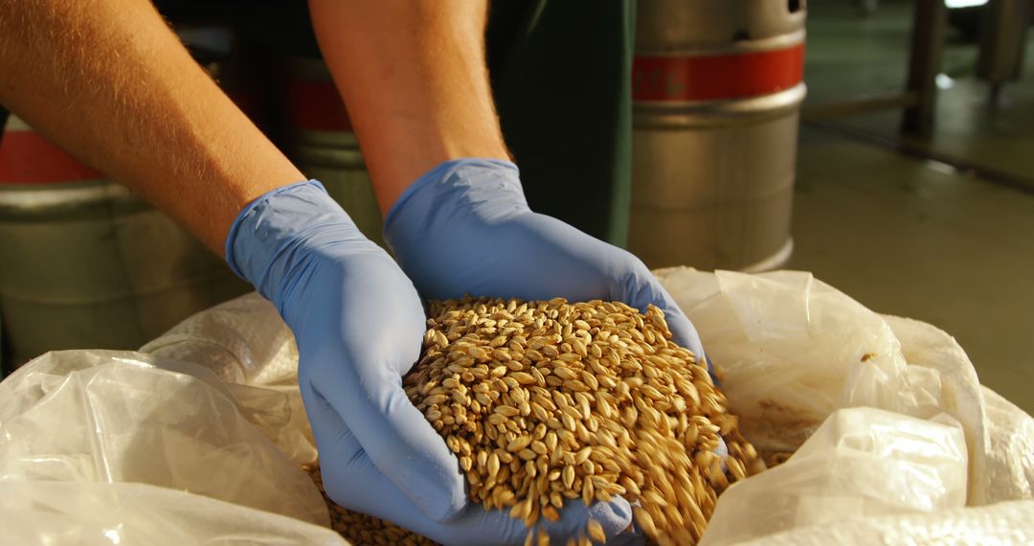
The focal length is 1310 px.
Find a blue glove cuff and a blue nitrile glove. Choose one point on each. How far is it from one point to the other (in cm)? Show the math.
Blue glove cuff: at (456, 192), depth: about 76.6 cm
Blue nitrile glove: at (512, 246), depth: about 74.4 cm
Difference across the image: about 4.6 cm
Depth difference = 76.6 - 74.4 = 2.2 cm
Straight-line distance = sqrt(difference across the image^2 + depth difference^2) = sqrt(4.6^2 + 2.2^2) = 5.1 cm
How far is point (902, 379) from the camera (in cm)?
68.4
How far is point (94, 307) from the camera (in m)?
1.090
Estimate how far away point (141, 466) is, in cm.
66.4
